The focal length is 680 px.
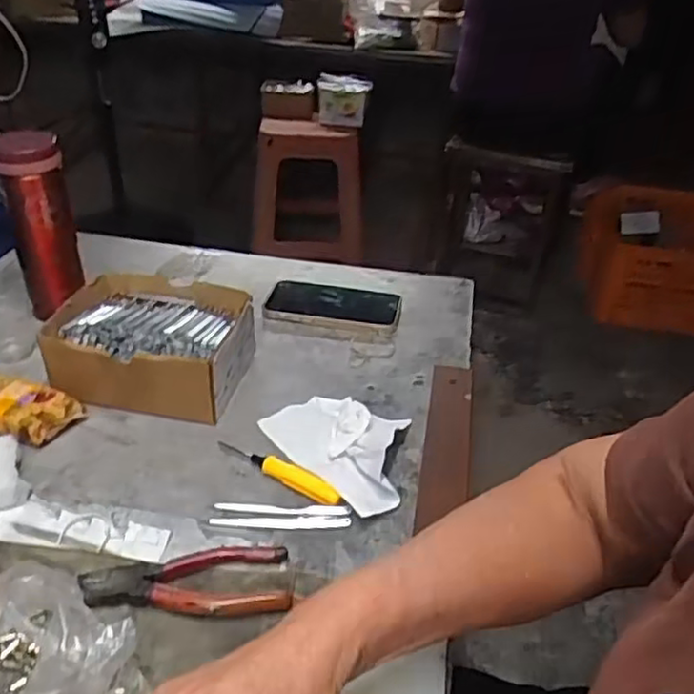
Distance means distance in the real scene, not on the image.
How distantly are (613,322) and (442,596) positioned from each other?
149.7 centimetres

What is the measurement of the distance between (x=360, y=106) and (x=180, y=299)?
3.821 ft

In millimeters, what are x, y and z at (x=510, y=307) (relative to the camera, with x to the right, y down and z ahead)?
(429, -104, 1776)

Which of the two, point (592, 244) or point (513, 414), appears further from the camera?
point (592, 244)

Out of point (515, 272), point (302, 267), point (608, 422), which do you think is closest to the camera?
point (302, 267)

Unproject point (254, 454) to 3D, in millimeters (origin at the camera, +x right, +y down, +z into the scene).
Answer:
(-76, 87, 551)

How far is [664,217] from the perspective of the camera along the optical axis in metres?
1.750

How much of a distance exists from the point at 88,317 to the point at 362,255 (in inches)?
64.45

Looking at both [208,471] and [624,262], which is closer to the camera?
[208,471]

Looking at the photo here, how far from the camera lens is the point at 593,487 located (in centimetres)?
36.8

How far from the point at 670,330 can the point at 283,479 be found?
4.771 feet

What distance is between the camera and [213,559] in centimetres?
46.2

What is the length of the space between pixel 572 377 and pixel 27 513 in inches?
51.92

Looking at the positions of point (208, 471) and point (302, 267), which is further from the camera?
point (302, 267)

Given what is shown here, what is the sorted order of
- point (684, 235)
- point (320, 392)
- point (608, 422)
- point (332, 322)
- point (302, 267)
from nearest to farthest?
point (320, 392) < point (332, 322) < point (302, 267) < point (608, 422) < point (684, 235)

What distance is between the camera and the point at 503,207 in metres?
2.049

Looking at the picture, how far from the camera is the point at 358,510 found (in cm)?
49.5

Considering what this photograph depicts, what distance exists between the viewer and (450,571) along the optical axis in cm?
33.8

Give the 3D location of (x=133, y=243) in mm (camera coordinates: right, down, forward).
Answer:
(-266, -129, 847)

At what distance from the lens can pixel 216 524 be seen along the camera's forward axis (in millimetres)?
497

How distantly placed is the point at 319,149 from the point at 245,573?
148.9cm

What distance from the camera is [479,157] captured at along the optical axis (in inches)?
62.97

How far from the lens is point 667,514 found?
30.7 centimetres
